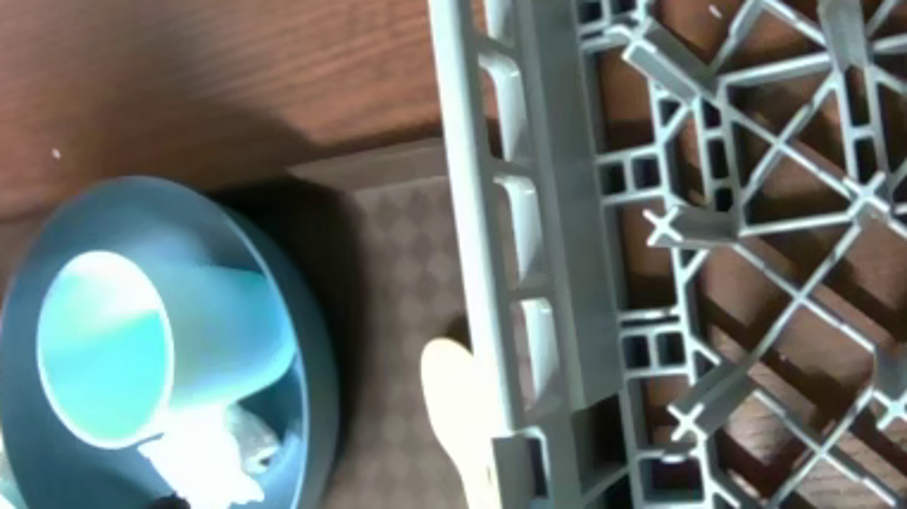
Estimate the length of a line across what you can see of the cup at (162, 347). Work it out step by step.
Actual size ≈ 6.3 cm
Opposite edges: (126, 259), (189, 410)
Size in the image = √((189 - 126)² + (410 - 259)²) = 164 px
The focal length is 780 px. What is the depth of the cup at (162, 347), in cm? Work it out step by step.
Distance = focal length × actual size / size in the image = 780 × 6.3 / 164 = 30.0 cm
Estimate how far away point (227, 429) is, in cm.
34.0
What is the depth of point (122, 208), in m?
0.37
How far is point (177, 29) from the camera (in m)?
0.40
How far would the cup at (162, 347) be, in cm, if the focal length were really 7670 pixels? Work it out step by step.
Distance = focal length × actual size / size in the image = 7670 × 6.3 / 164 = 294.6 cm
